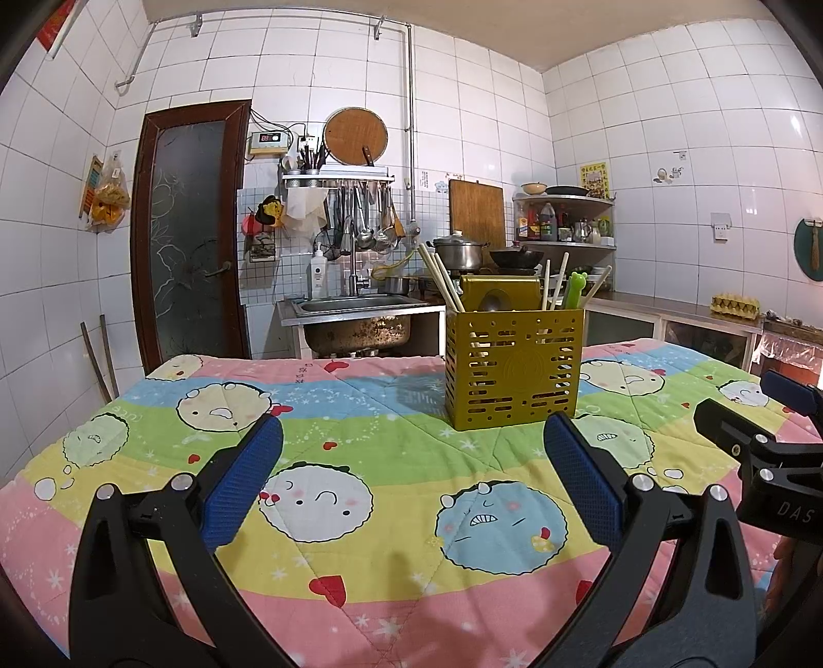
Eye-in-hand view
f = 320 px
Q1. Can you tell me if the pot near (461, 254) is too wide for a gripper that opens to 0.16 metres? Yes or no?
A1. Yes.

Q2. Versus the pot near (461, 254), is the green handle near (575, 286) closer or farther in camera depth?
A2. Closer.

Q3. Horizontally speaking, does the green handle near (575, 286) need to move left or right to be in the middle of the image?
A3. Left.

